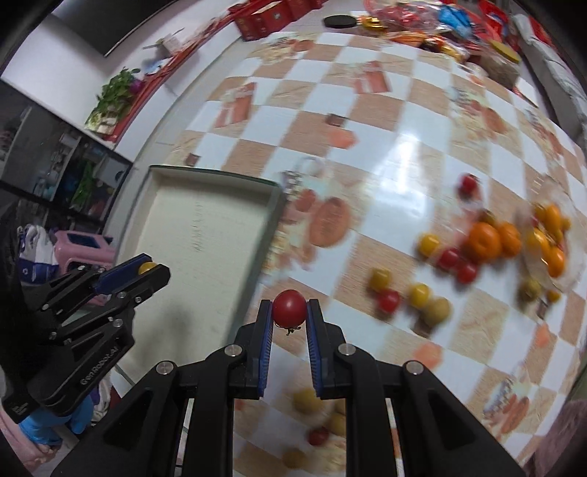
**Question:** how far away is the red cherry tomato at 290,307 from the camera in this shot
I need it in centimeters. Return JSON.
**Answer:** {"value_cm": 11.1}

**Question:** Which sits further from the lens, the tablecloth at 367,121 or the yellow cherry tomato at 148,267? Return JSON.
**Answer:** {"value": "tablecloth"}

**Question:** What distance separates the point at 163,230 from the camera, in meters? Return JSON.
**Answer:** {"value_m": 0.270}

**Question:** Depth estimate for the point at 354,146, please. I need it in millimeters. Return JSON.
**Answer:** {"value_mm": 226}

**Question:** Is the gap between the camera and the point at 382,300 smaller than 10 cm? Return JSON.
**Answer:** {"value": false}

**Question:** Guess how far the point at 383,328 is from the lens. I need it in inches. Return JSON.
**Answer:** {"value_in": 7.2}

